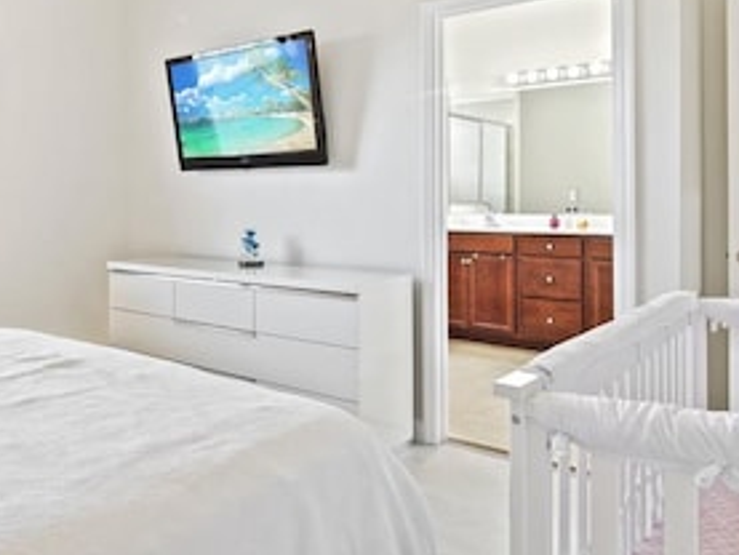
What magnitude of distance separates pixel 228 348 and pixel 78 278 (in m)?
1.36

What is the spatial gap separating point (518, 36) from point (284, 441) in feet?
15.9

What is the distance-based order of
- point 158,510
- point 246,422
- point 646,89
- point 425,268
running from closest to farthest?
point 158,510
point 246,422
point 646,89
point 425,268

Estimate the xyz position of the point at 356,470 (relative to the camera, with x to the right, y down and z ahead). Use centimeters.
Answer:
(-5, 42, 165)

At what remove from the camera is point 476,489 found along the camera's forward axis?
10.3 feet

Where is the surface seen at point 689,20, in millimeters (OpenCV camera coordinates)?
(1197, -1016, 3100)

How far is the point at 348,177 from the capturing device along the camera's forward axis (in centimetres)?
386

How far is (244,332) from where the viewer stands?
3611 millimetres

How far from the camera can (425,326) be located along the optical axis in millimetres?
3641

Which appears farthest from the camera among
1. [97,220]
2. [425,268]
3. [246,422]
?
[97,220]

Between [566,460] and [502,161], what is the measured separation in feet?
17.8

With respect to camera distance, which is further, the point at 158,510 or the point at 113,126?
the point at 113,126

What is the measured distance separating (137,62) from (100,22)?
1.16 feet

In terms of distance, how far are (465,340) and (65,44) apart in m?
3.78

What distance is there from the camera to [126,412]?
1599 mm

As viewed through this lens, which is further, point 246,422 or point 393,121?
point 393,121

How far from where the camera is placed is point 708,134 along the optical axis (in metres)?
3.42

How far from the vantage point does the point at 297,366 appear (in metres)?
3.43

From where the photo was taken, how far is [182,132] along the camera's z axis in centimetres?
431

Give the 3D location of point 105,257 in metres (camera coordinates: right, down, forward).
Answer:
(-1.77, -0.13, 4.58)

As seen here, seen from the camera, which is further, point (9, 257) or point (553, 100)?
point (553, 100)

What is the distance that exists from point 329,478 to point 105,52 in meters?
3.86

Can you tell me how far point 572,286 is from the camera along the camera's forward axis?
18.2 feet
